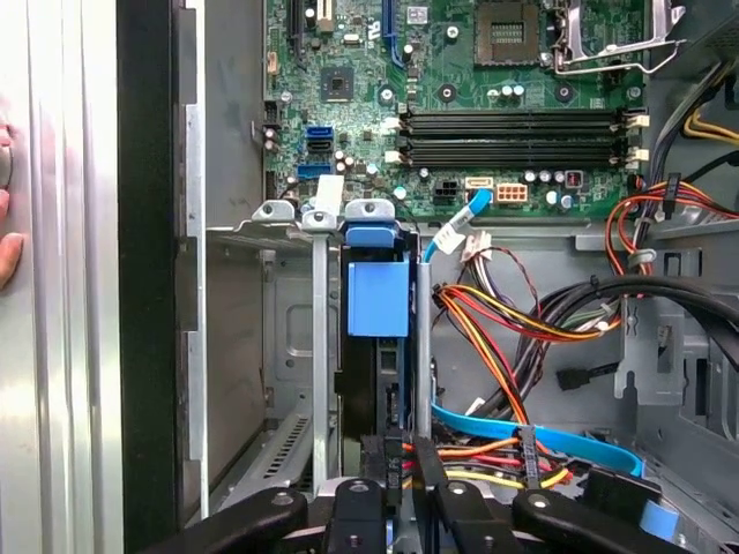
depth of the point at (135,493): 5.9 inches.
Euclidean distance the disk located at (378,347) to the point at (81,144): 11.5 inches.
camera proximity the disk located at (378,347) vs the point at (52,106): The disk located at (378,347).
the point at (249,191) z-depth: 11.2 inches.
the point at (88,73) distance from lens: 12.8 inches.
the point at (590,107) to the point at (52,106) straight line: 14.7 inches.
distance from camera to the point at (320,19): 11.2 inches.
